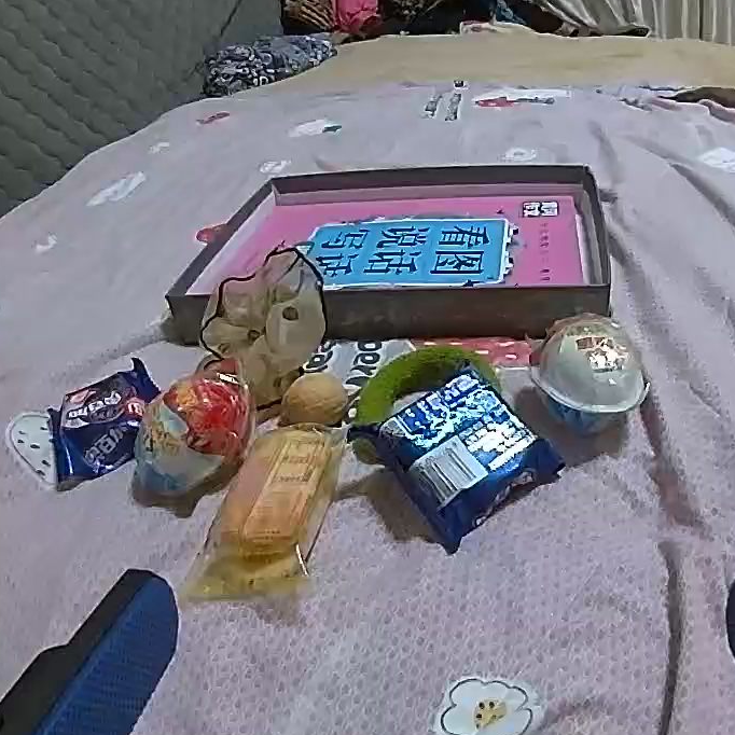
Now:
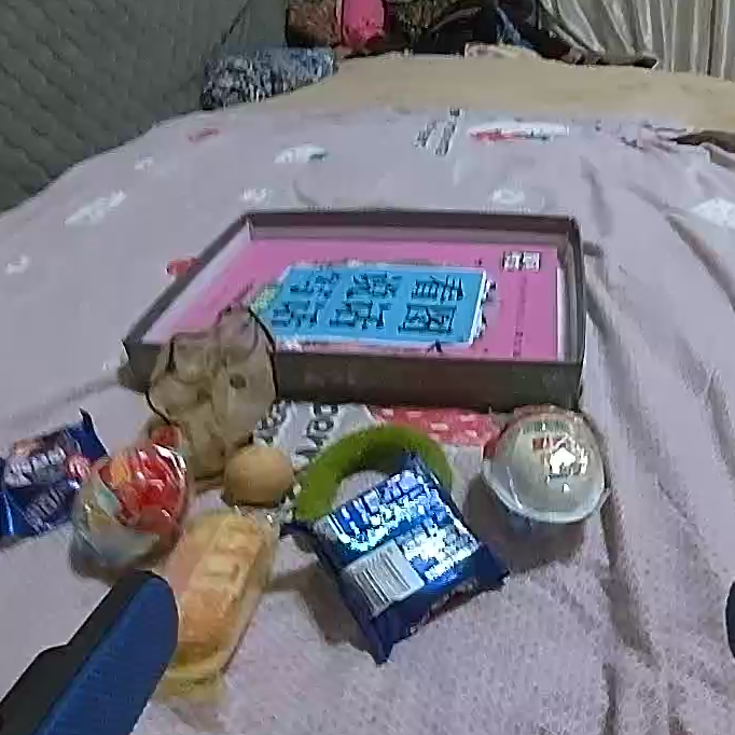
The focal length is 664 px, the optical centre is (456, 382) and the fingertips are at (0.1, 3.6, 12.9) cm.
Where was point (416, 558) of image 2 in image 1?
[479, 451]
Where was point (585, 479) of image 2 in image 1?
[628, 374]
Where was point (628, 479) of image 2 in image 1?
[663, 384]
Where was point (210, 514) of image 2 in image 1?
[275, 433]
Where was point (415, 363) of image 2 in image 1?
[453, 295]
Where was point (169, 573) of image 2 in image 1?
[238, 488]
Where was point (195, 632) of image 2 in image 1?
[276, 528]
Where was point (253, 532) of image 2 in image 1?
[319, 444]
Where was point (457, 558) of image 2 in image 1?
[517, 449]
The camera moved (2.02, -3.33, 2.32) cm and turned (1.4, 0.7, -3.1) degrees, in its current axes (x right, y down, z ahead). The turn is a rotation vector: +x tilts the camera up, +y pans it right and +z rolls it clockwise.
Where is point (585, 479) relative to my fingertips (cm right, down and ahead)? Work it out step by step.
Match in image 1: (628, 374)
Lens distortion: small
Corrected for the turn = (628, 374) rotated by (-1.4, -0.7, 3.1) degrees = (619, 399)
Disparity in y = 399 - 479 = -80 px
Pixels from centre = 399 - 382 = 17 px
Depth = (focal length * move down - pixels from centre * move ahead) / disparity = (664 * (-3.33) - 17 * 2.32) / (-80) = (-2211.12 - 39.44) / (-80) = -2250.56 / (-80) = 28.1 cm
Right of the camera: about 5.6 cm
Down from the camera: about 4.2 cm
From the fingertips = (right, down, depth) - fingertips = (5.6, 4.2, 28.1) - (0.1, 3.6, 12.9) = (5.5, 0.6, 15.2) cm
Is that point where the fingertips would close? no
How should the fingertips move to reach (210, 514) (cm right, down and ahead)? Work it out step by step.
Match in image 1: (275, 433)
Lens distortion: too large to triangulate
Depth by eye: about 27.9 cm
Right of the camera: about -11.0 cm
Down from the camera: about 5.9 cm
From the fingertips = (right, down, depth) - fingertips = (-11.0, 5.9, 27.9) - (0.1, 3.6, 12.9) = (-11.1, 2.3, 15.0) cm
Is that point where the fingertips would close? no
